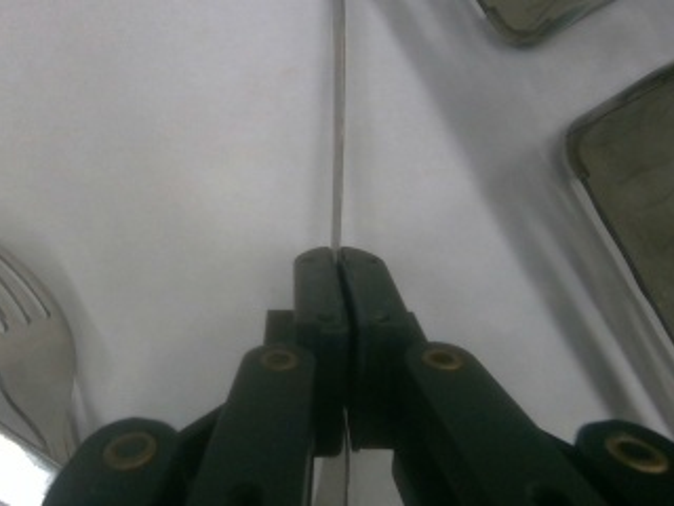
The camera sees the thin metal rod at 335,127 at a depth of 0.13 m.
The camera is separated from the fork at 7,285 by 0.11 m.
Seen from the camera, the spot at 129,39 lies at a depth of 0.12 m.
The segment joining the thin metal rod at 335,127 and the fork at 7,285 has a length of 0.09 m.
